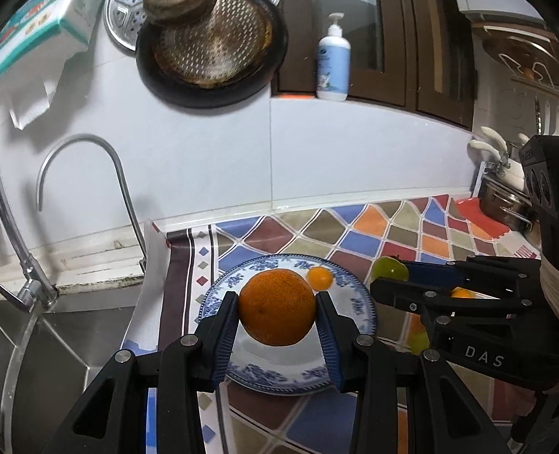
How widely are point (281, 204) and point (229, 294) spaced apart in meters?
0.335

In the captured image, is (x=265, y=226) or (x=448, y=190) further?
(x=448, y=190)

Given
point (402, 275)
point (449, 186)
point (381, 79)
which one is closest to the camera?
point (402, 275)

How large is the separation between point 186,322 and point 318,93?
442 millimetres

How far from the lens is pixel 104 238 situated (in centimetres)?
34.7

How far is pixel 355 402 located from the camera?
16.8 centimetres

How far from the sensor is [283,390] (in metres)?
0.174

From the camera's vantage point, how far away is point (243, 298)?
106 millimetres

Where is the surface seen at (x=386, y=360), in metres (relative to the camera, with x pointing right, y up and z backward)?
(0.036, -0.044, -0.061)

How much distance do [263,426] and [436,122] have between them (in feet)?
2.223

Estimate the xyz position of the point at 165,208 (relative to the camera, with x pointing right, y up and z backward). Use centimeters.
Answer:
(-20.1, 3.4, -37.2)

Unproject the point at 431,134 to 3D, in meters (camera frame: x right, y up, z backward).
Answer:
(0.382, 0.239, -0.452)

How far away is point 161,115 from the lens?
29.4 centimetres

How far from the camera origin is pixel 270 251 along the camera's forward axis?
0.390m

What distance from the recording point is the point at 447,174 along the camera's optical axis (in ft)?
1.758

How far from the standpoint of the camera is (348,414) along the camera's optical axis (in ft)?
0.518

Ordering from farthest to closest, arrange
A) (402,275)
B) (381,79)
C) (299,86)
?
(381,79), (299,86), (402,275)

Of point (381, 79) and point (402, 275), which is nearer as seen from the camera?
point (402, 275)

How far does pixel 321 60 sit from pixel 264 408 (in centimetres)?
51.8

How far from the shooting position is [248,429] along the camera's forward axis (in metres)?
0.147

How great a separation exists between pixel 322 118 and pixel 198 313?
36.7 centimetres

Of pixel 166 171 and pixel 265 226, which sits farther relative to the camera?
pixel 265 226

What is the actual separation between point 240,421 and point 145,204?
1.181 feet
